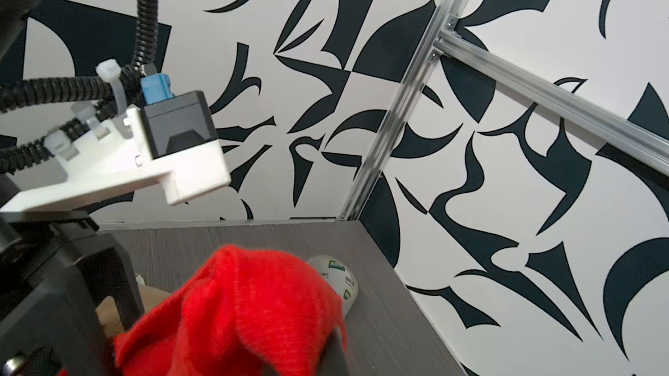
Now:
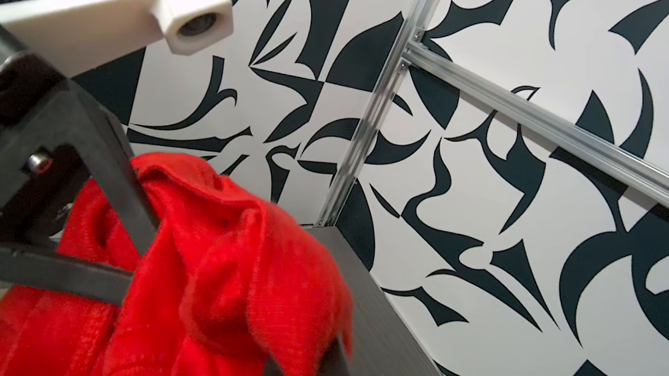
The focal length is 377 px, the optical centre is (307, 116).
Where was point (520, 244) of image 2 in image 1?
[559, 247]
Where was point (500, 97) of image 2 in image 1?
[541, 89]
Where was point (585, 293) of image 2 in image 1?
[633, 303]
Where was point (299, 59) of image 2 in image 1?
[325, 47]
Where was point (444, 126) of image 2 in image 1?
[477, 120]
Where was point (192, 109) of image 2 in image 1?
[216, 97]
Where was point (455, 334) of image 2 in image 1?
[485, 338]
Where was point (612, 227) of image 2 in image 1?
[667, 233]
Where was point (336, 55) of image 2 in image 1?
[364, 43]
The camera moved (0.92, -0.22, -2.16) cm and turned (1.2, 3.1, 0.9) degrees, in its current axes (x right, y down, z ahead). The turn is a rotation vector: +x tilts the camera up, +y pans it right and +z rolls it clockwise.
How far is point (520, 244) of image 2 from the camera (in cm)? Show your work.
Match in image 1: (559, 247)
Lens distortion: small, but non-square pixels can throw off triangulation
Estimated depth ≈ 56.6 cm
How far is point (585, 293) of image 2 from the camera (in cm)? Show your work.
Match in image 1: (633, 303)
Lens distortion: small, but non-square pixels can throw off triangulation
Estimated depth ≈ 49.5 cm
